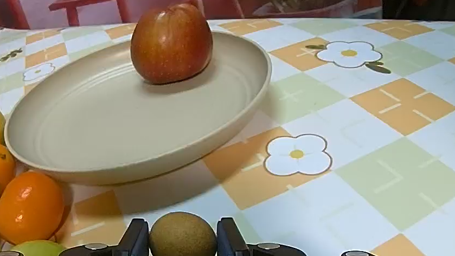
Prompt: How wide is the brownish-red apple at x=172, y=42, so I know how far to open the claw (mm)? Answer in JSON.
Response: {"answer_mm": 64}

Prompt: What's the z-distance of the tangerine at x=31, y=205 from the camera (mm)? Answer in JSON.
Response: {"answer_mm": 197}

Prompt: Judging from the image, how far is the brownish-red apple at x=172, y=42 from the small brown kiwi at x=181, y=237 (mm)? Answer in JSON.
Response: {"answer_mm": 198}

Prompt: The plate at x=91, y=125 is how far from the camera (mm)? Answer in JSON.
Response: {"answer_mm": 300}

